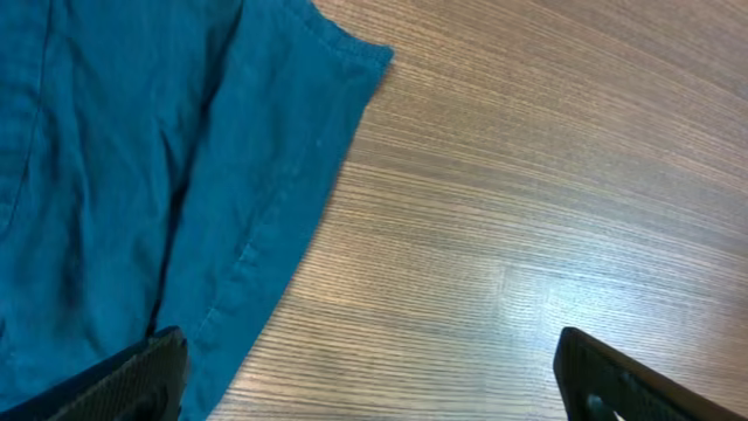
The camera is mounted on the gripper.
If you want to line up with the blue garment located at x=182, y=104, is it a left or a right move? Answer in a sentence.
Aligning the TCP with the blue garment located at x=182, y=104 requires a shift to the left.
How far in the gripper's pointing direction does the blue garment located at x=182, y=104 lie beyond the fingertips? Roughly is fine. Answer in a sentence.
Along the tool axis, the blue garment located at x=182, y=104 sits beyond the tool tip by 4in.
